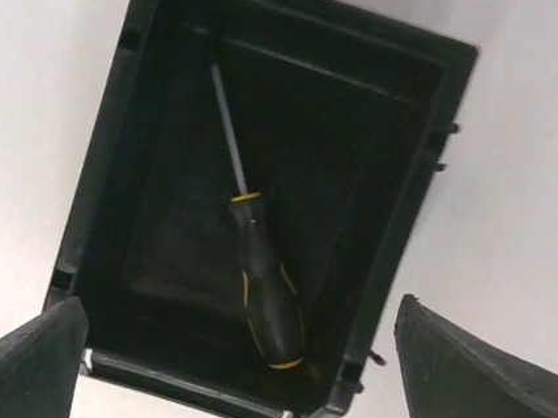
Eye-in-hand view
Could you estimate how far pixel (537, 79) is from the camera?
(1) 507 mm
(2) 273 mm
(3) 147 mm
Answer: (2) 273 mm
Of the screwdriver @ (263, 286) and the bin @ (103, 170), which sits deeper in the scene?
(1) the screwdriver
(2) the bin
Answer: (1) the screwdriver
From the camera, how far is pixel (532, 127)?
(1) 139 mm
(2) 275 mm
(3) 1084 mm
(4) 546 mm
Answer: (2) 275 mm
In terms of distance from the camera, does pixel (348, 385) exceed pixel (255, 97)?
(1) No
(2) Yes
Answer: (1) No
distance camera pixel (554, 209)
(1) 280 mm
(2) 421 mm
Answer: (1) 280 mm
Please verify whether the lens is less than 100 mm from pixel (194, 102).
(1) No
(2) Yes
Answer: (1) No
Camera distance of pixel (82, 1)?
(1) 130 mm
(2) 259 mm
(3) 367 mm
(4) 184 mm
Answer: (2) 259 mm
